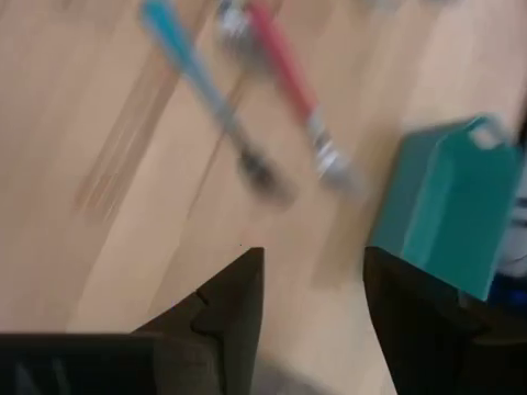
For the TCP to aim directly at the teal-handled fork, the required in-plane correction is 9 cm left and 8 cm up.
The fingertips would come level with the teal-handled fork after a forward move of 15 cm.
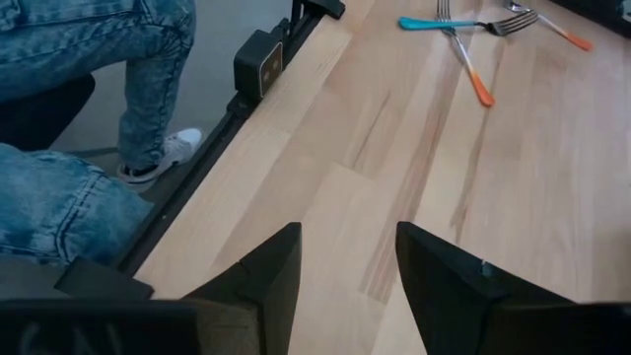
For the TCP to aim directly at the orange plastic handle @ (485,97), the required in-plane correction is 19 cm right and 1 cm up.
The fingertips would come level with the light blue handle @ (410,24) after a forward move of 37 cm.
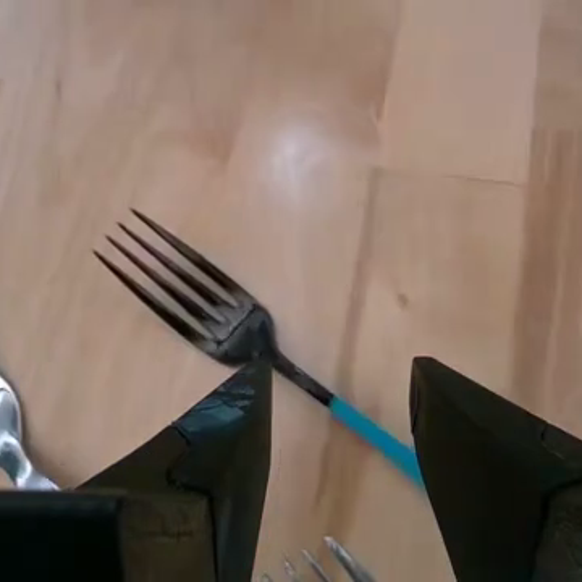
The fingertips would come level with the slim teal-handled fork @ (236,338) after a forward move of 5 cm.
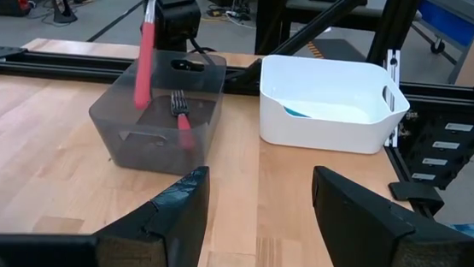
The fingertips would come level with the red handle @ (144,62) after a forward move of 24 cm.
